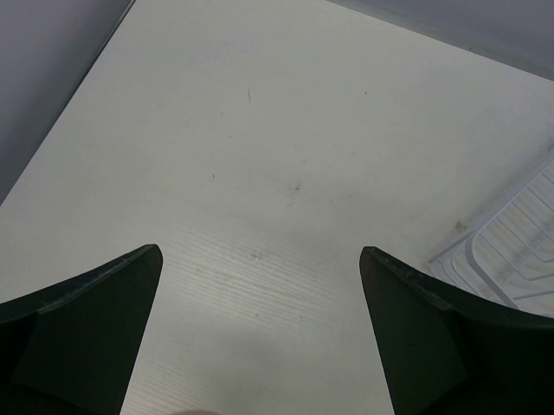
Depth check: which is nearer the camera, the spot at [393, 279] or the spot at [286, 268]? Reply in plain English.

The spot at [393, 279] is nearer the lens.

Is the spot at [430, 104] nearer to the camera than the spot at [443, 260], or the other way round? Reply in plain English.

The spot at [443, 260] is closer.

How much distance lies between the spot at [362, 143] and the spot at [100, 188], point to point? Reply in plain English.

Close to 11.9 in.

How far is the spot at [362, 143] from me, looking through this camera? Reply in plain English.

The camera is 16.0 in from the spot at [362, 143].

